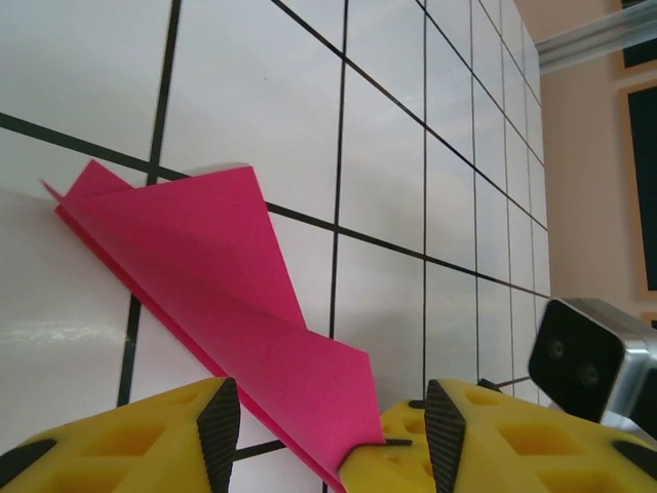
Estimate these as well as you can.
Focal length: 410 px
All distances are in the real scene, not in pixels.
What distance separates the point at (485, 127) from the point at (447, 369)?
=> 9.9 inches.
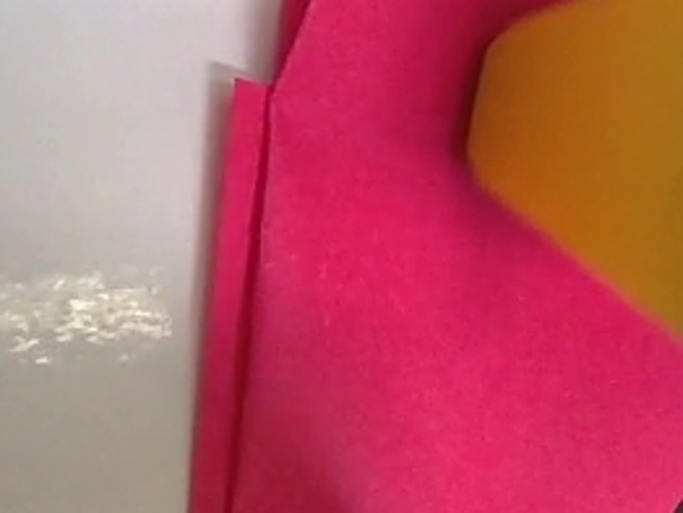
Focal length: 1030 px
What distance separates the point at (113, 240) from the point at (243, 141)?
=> 0.6 inches.
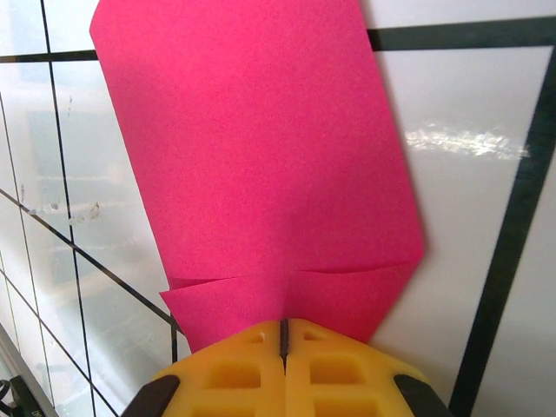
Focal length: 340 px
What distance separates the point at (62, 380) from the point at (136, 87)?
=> 10.8 inches.
